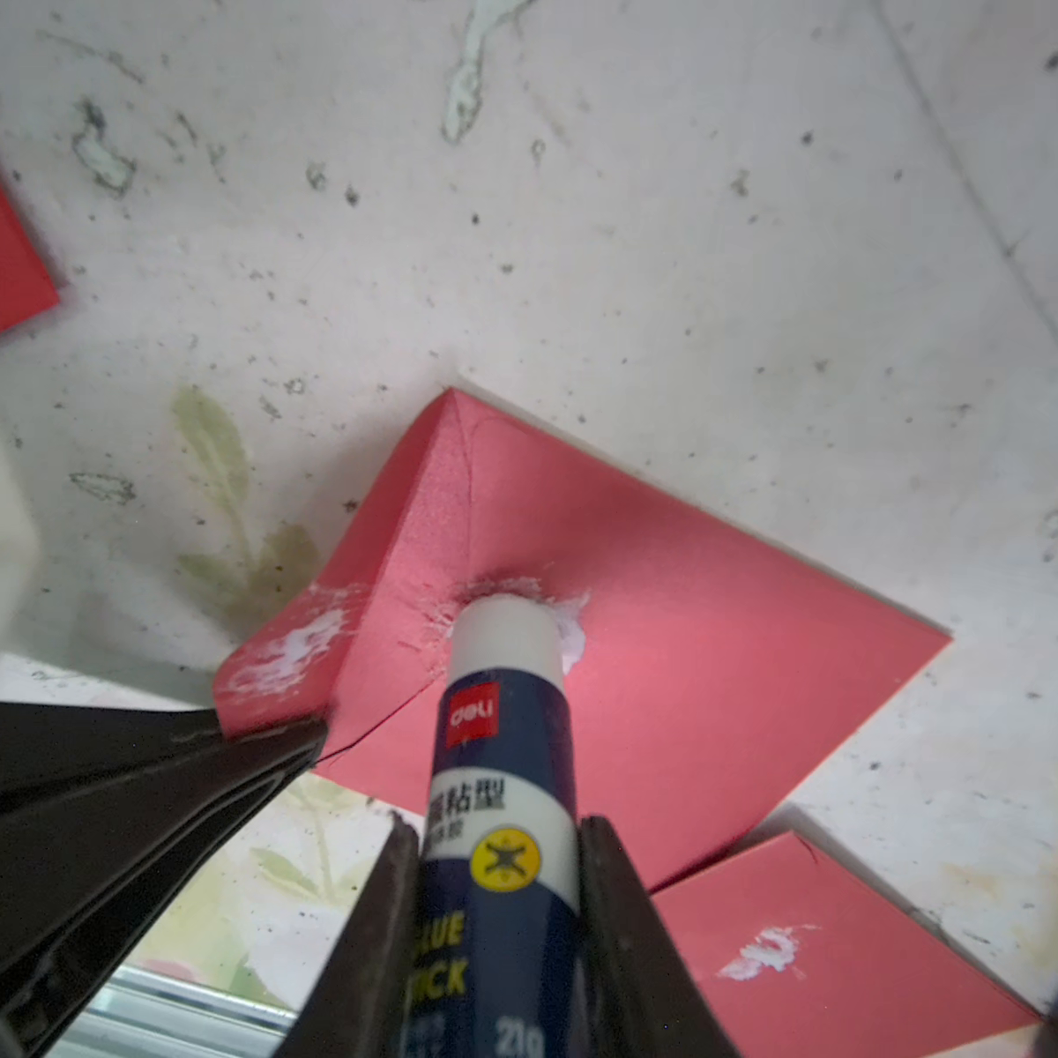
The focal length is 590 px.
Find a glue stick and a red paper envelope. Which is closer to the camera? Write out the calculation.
Glue stick: pixel (490, 986), depth ≈ 6.9 cm
Red paper envelope: pixel (742, 659), depth ≈ 12.9 cm
Depths: 6.9 < 12.9
Answer: glue stick
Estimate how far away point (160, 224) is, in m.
0.106
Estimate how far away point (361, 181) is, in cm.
9.9
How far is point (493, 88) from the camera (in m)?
0.091
